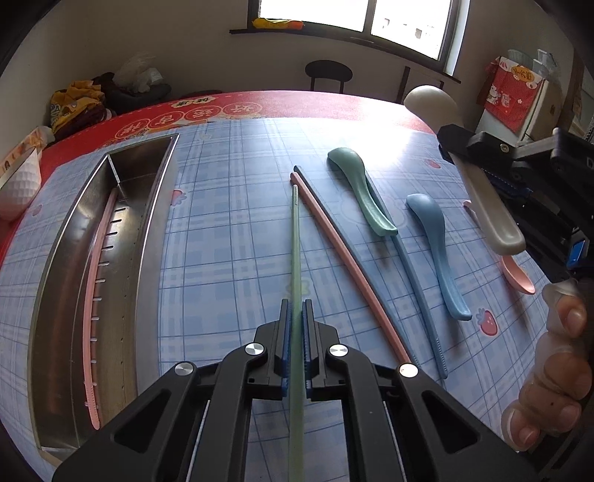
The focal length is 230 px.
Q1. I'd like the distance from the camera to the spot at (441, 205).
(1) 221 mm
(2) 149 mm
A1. (1)

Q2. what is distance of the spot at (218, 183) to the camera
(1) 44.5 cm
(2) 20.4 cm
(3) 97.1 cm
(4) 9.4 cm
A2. (2)

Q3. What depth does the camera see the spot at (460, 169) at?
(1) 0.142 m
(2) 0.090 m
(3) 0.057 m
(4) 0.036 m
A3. (2)

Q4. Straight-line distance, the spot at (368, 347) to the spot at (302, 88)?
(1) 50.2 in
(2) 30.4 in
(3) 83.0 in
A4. (1)

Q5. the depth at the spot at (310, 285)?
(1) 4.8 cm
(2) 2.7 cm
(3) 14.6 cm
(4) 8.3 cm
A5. (3)

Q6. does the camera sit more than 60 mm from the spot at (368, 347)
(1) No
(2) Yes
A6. (2)

